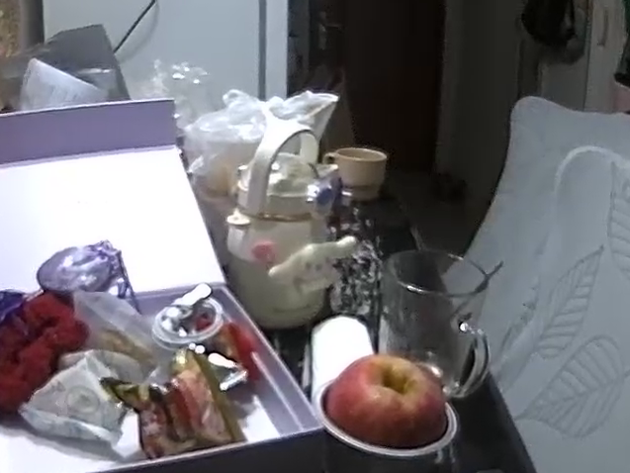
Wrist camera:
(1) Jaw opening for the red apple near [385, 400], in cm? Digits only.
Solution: 8
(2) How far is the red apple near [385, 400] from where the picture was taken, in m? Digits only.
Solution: 0.36
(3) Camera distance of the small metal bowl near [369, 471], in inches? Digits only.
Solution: 15
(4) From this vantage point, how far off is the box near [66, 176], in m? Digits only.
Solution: 0.64
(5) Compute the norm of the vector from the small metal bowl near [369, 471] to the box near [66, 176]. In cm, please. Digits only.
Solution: 45
